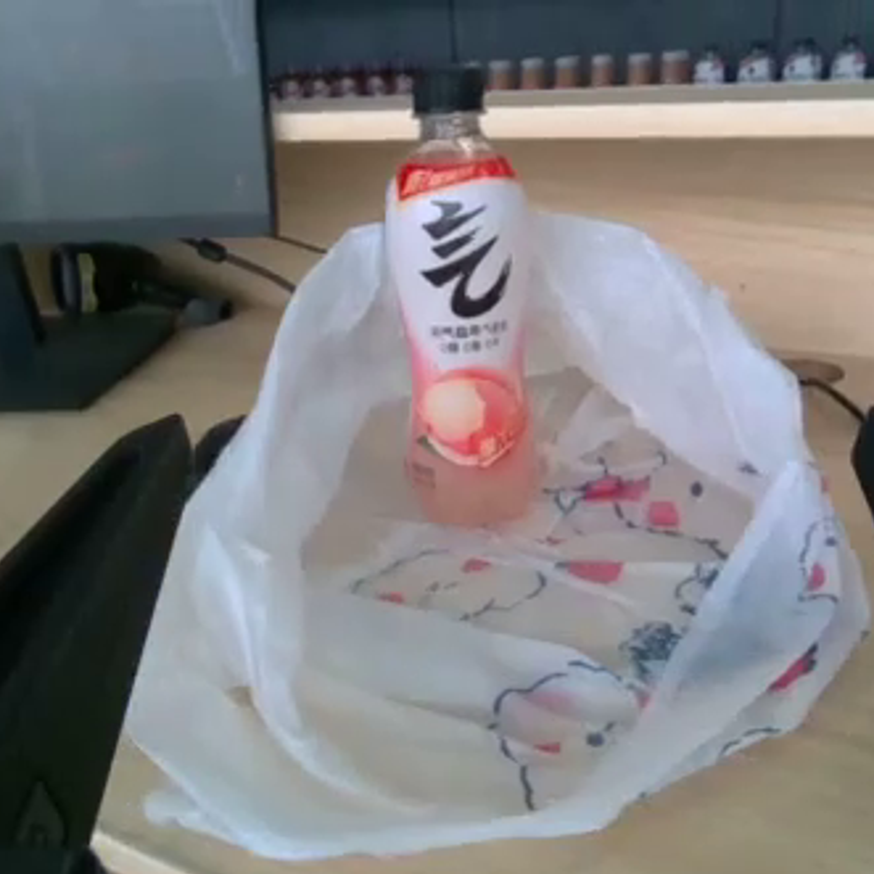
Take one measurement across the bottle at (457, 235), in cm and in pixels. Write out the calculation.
Physical size ≈ 22.0 cm
Edges: (449, 69), (471, 525)
Size in pixels = √((471 − 449)² + (525 − 69)²) = 457 px
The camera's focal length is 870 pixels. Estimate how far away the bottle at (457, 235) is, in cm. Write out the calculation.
Depth = focal length × physical size / size in pixels = 870 × 22.0 / 457 = 41.9 cm
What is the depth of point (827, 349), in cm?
63.2
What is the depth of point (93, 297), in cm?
81.6
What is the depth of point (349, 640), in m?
0.371
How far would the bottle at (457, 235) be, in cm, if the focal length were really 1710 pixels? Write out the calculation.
Depth = focal length × physical size / size in pixels = 1710 × 22.0 / 457 = 82.3 cm
